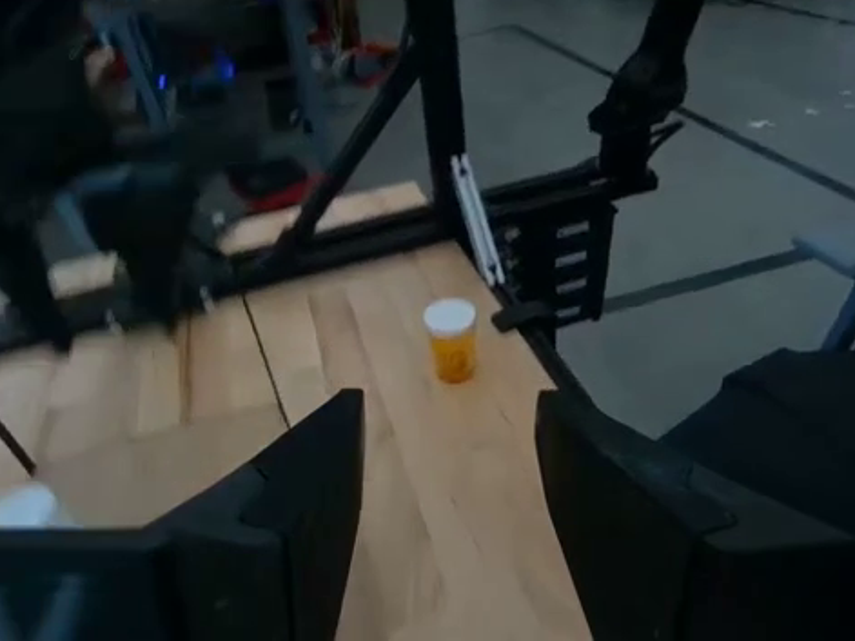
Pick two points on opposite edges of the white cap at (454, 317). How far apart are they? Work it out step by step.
Physical size ≈ 4.4 cm
Edge pixels: (423, 317), (474, 317)
Size in the image = 474 − 423 = 51 px
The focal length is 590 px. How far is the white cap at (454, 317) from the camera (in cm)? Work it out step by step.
Distance = focal length × physical size ÷ size in the image = 590 × 4.4 ÷ 51 = 50.9 cm
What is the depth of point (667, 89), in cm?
67.2
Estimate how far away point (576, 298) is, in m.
0.823
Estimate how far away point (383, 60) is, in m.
4.373
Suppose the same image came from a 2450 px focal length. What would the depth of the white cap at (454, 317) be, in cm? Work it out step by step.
Distance = focal length × physical size ÷ size in the image = 2450 × 4.4 ÷ 51 = 211.4 cm
